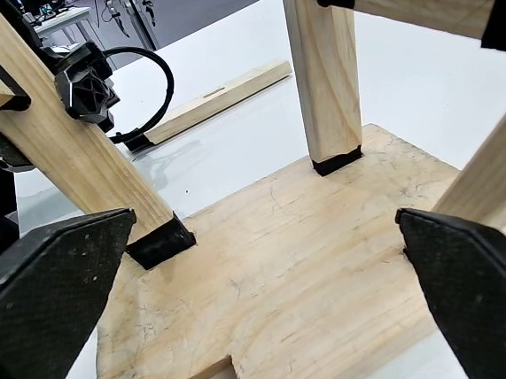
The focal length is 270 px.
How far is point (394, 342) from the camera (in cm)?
12.0
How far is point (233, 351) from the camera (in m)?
0.130
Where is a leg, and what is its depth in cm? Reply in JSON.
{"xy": [321, 32], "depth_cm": 15.0}
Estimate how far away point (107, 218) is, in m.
0.084
